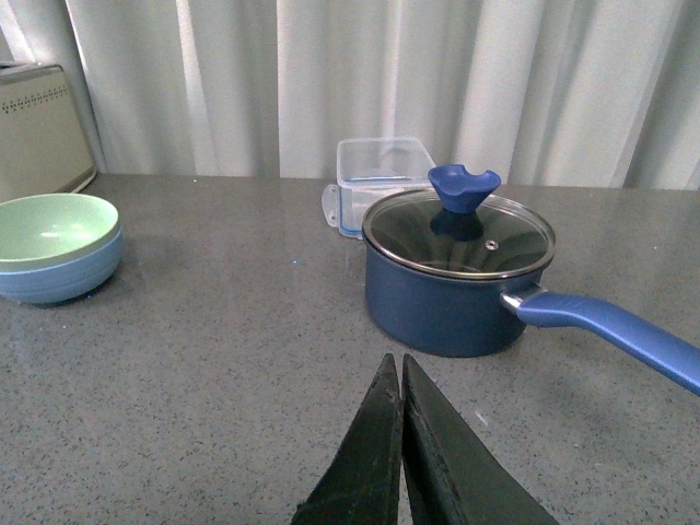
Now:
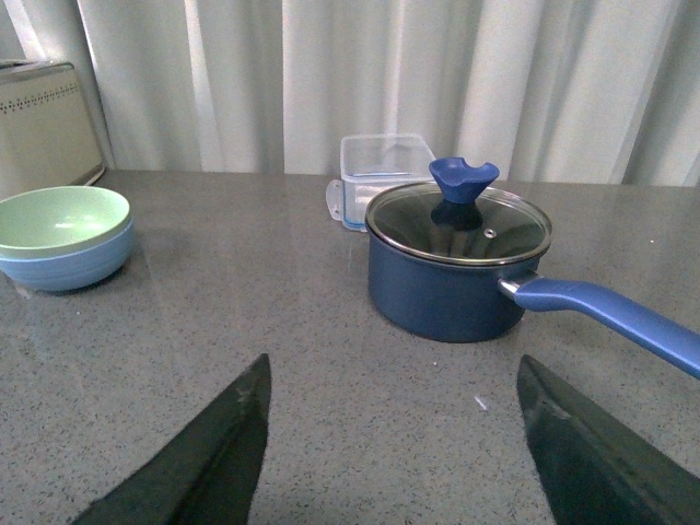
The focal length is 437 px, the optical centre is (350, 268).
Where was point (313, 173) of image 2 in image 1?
[309, 177]
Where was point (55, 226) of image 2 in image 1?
[41, 236]
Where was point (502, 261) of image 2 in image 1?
[505, 275]
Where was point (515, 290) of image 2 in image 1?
[518, 305]
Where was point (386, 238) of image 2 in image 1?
[384, 250]
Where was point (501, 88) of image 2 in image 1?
[501, 90]
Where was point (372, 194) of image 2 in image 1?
[369, 200]
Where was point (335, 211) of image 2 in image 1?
[331, 217]
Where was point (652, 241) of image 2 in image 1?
[655, 247]
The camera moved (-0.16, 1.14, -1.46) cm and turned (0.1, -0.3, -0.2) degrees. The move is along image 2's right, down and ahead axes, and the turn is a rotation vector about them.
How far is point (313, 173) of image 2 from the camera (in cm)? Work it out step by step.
Same point in image 1: (309, 177)
Lens distortion: small
Without the rotation = (309, 177) rotated by (-0.1, 0.3, 0.2) degrees = (312, 178)
Parallax in y = 178 - 173 = 5 px, too small to triangulate
Depth by eye ≈ 78.7 cm
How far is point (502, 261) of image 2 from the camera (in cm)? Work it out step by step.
Same point in image 1: (505, 275)
Lens distortion: small
Without the rotation = (505, 275) rotated by (-0.1, 0.3, 0.2) degrees = (508, 276)
Parallax in y = 276 - 261 = 15 px
Pixels from centre = 276 - 268 = 8 px
Depth = (focal length · move down - pixels from centre · move ahead) / parallax = (437 · 1.14 - 8 · (-1.46)) / 15 = (498.18 - (-11.68)) / 15 = 509.86 / 15 = 34.0 cm
